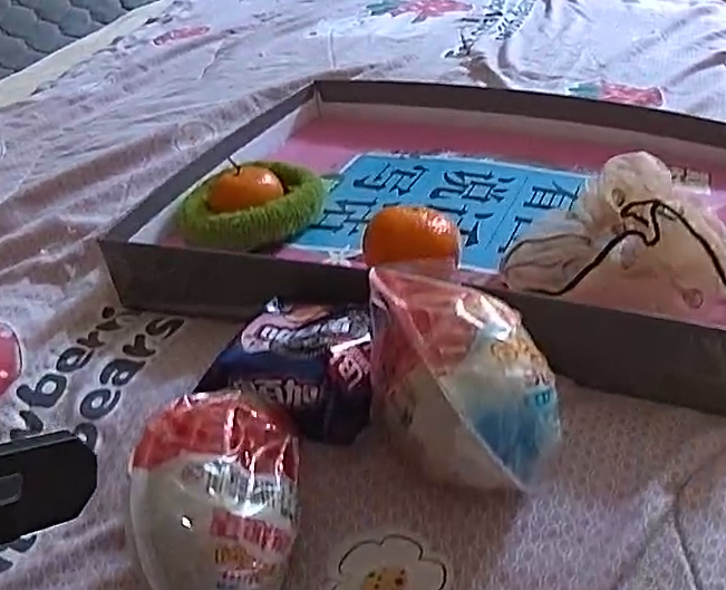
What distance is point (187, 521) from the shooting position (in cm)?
16.3

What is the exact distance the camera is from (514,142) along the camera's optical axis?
0.418 m

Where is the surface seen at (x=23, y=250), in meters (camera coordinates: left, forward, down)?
(0.212, 0.392, -0.037)

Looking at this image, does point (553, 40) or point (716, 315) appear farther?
point (553, 40)

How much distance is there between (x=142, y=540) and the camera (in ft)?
0.544

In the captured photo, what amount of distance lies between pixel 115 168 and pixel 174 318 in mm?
192

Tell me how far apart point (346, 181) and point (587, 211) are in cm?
16.0

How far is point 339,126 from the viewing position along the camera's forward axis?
1.529ft

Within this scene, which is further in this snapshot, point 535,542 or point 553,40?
point 553,40

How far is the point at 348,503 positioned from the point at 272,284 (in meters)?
0.105

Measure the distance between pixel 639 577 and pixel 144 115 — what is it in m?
0.508

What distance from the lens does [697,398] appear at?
223 mm

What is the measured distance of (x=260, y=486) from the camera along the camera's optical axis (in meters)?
0.174

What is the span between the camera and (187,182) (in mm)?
375

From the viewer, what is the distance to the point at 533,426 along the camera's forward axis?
187 millimetres

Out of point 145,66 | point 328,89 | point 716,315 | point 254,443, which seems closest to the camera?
point 254,443

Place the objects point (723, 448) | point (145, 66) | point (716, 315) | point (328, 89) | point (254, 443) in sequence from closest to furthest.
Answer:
point (254, 443), point (723, 448), point (716, 315), point (328, 89), point (145, 66)

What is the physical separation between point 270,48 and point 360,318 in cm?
47.5

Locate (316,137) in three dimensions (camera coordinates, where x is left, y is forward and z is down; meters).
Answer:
(0.034, 0.456, -0.107)

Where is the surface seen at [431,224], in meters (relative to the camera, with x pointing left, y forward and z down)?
(-0.027, 0.278, -0.029)

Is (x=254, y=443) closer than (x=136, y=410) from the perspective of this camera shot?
Yes

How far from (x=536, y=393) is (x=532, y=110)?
0.282 metres

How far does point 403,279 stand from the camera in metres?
0.204
